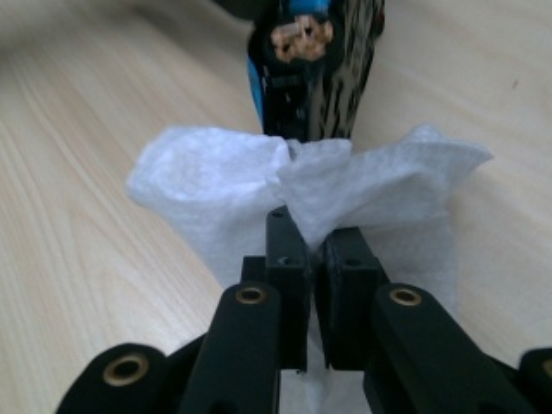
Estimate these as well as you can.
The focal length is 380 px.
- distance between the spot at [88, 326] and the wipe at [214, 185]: 8.6 cm
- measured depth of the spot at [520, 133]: 14.5 cm
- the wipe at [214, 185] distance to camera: 10.3 cm
